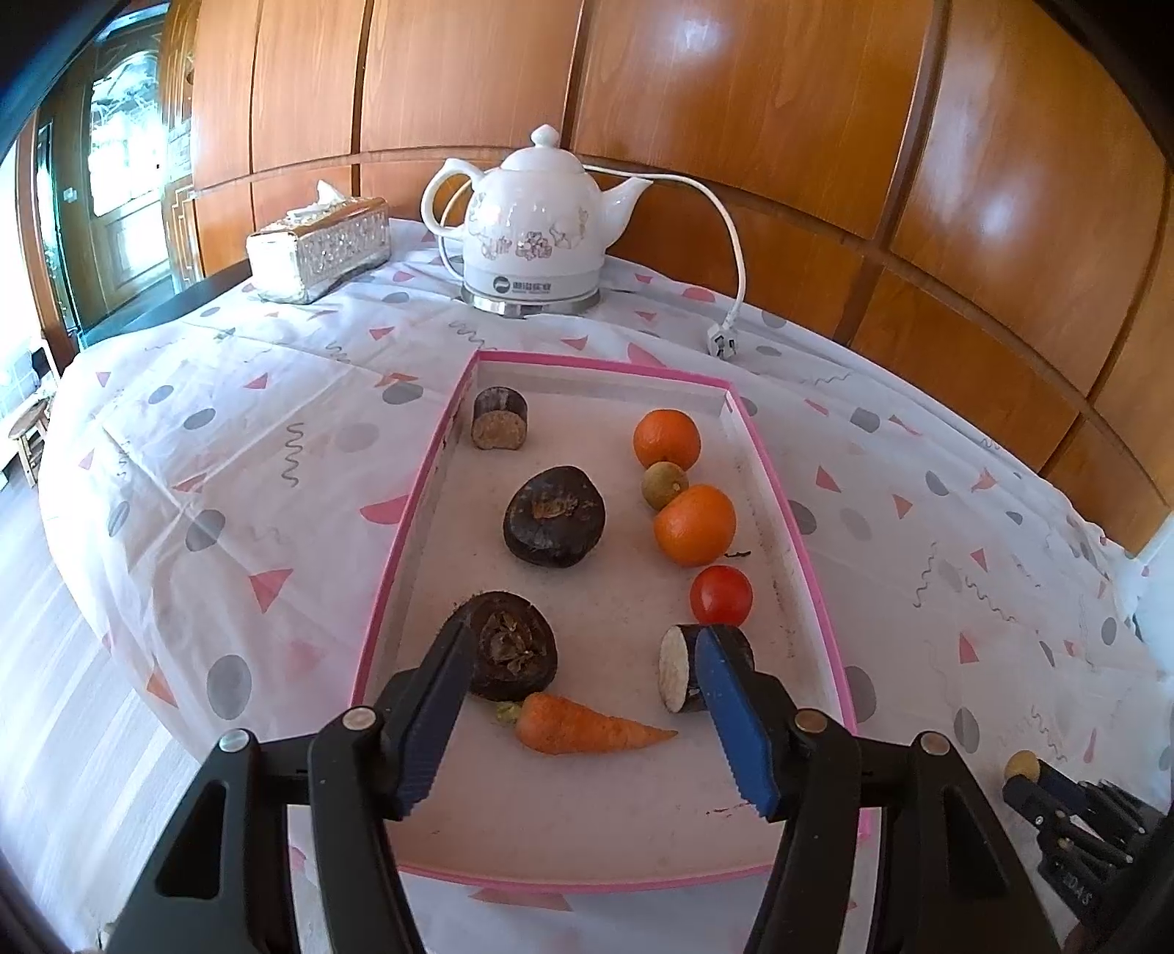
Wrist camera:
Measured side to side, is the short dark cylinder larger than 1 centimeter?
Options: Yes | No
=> Yes
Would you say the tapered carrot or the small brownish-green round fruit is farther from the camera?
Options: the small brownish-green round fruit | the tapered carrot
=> the small brownish-green round fruit
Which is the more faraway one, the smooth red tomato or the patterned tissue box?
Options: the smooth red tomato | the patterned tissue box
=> the patterned tissue box
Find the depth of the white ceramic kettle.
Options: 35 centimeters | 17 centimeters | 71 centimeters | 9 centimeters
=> 35 centimeters
